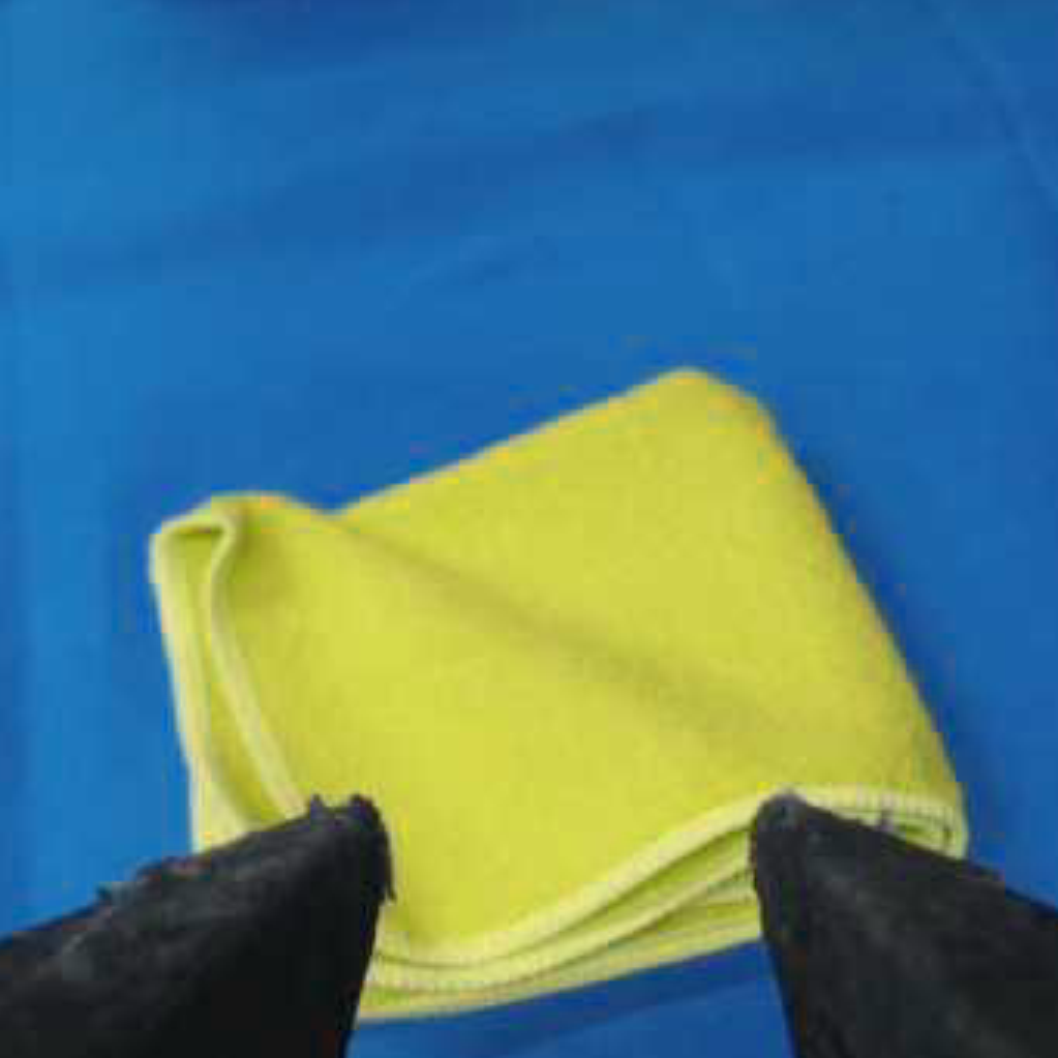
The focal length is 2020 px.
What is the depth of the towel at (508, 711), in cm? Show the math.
True span ~ 14.3 cm
Endpoints: (190, 799), (875, 611)
Span in pixels = sqrt((875 - 190)**2 + (799 - 611)**2) = 710 px
Distance = focal length * true span / span in pixels = 2020 * 14.3 / 710 = 40.7 cm
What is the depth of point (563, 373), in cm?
51.8
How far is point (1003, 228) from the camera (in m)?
0.544
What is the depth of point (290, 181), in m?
0.600
